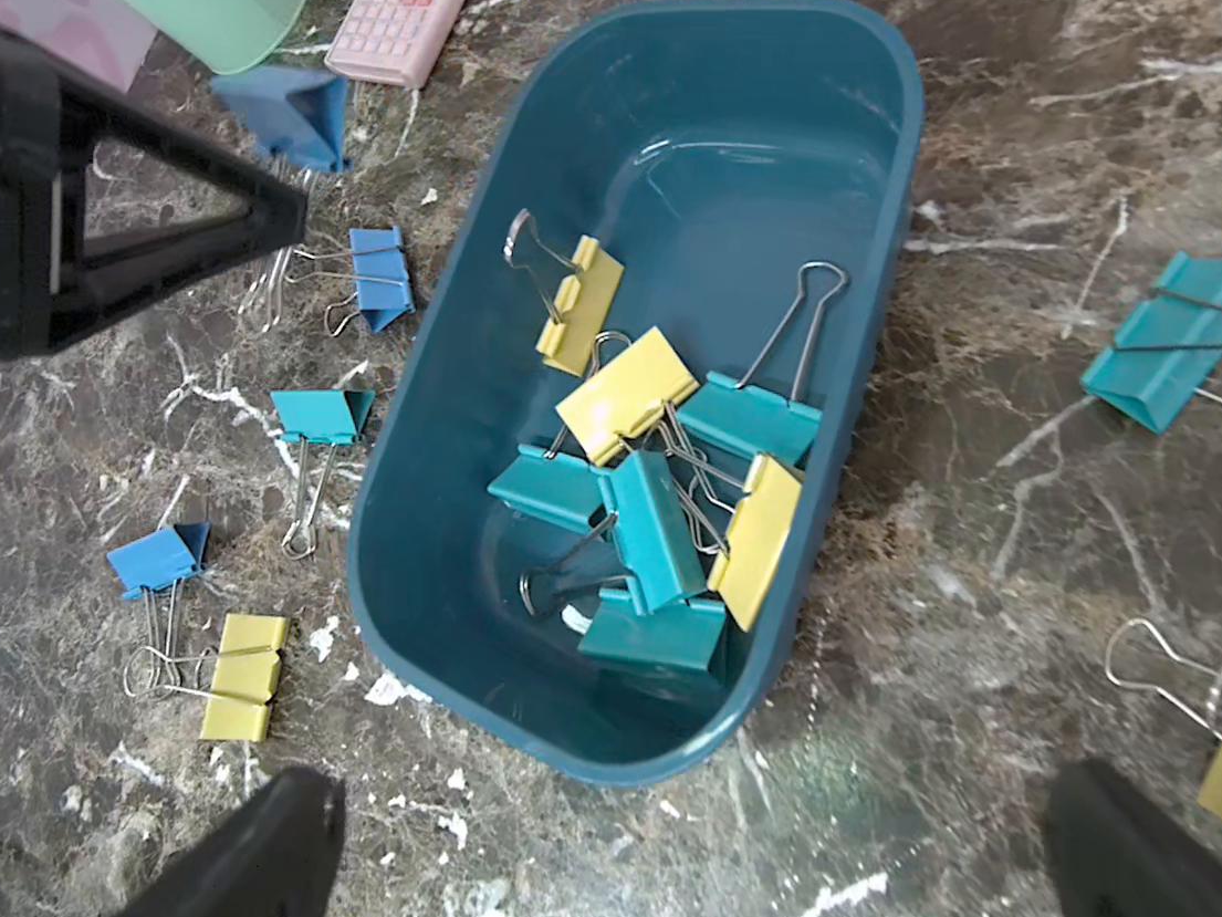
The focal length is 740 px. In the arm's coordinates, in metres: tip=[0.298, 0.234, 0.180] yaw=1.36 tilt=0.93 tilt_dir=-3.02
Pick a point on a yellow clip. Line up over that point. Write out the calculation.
Yellow clip: pixel (619, 400)
Going straight down, the gripper lands at: (896, 763)
Offset right in the picture: about -0.090 m
Offset up in the picture: about 0.119 m
Picture right, in the arm's axes = (cos(yaw), sin(yaw)) = (cos(1.36), sin(1.36)) = (0.209, 0.978)
Picture up, in the arm's axes = (-sin(yaw), cos(yaw)) = (-0.978, 0.209)
Move = offset right * picture right + offset up * picture up = -0.090 * (0.209, 0.978) + 0.119 * (-0.978, 0.209) = (-0.135, -0.063) m
New position = tip + move = (0.298, 0.234) + (-0.135, -0.063) = (0.163, 0.171) m
Length of the move = sqrt((-0.135)^2 + (-0.063)^2) = 0.149 m
Lined up before moving (within 0.02 m)? 0.149 >= 0.02, so no
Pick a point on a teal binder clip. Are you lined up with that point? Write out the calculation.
Teal binder clip: pixel (657, 548)
Going straight down, the gripper lands at: (896, 763)
Offset right in the picture: about -0.072 m
Offset up in the picture: about 0.063 m
Picture right, in the arm's axes = (cos(yaw), sin(yaw)) = (cos(1.36), sin(1.36)) = (0.209, 0.978)
Picture up, in the arm's axes = (-sin(yaw), cos(yaw)) = (-0.978, 0.209)
Move = offset right * picture right + offset up * picture up = -0.072 * (0.209, 0.978) + 0.063 * (-0.978, 0.209) = (-0.077, -0.057) m
New position = tip + move = (0.298, 0.234) + (-0.077, -0.057) = (0.221, 0.177) m
Length of the move = sqrt((-0.077)^2 + (-0.057)^2) = 0.096 m
Lined up (within 0.02 m)? 0.096 >= 0.02, so no
